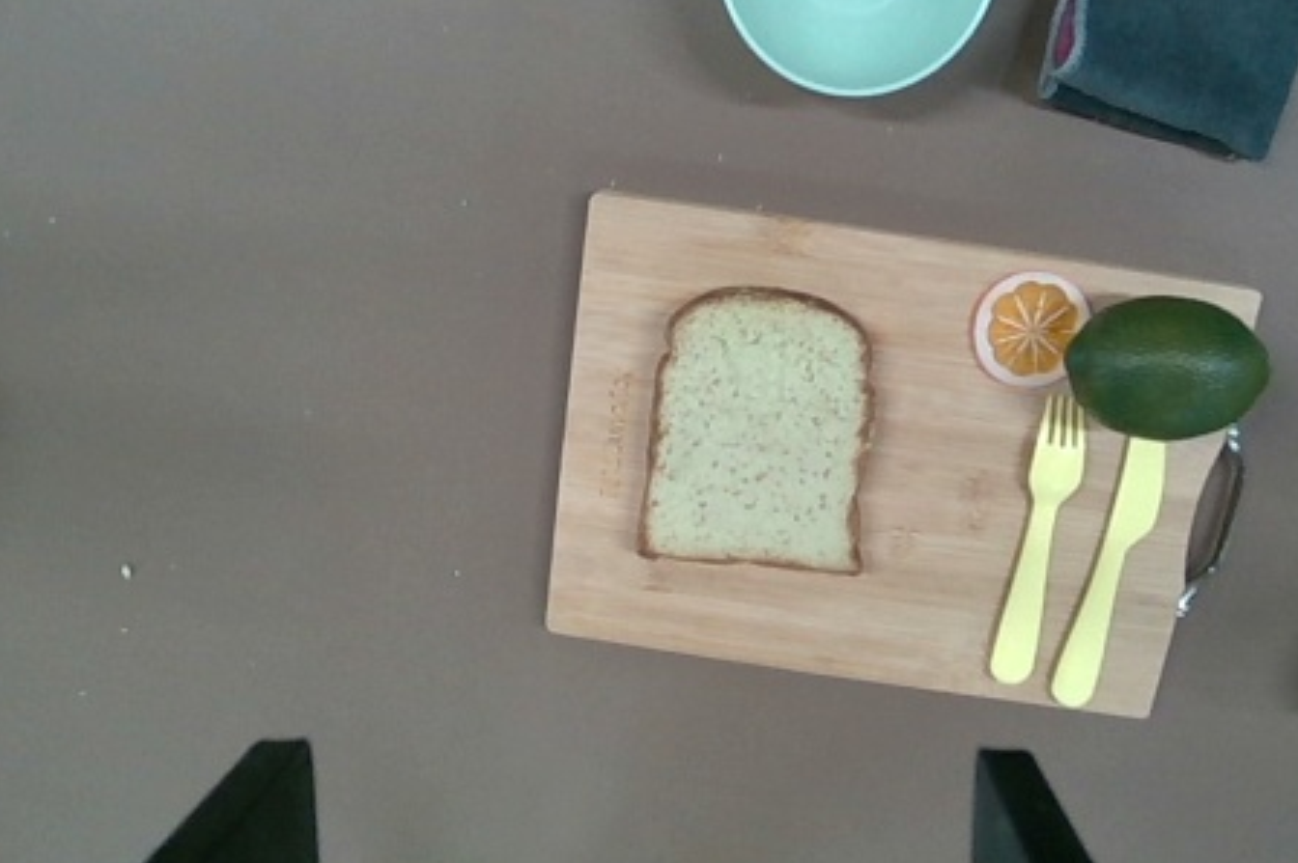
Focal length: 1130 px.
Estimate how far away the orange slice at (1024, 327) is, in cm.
54.6
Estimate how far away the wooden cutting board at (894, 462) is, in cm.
60.5
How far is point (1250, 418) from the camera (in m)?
0.567
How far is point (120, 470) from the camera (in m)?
0.609
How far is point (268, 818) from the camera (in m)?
0.135
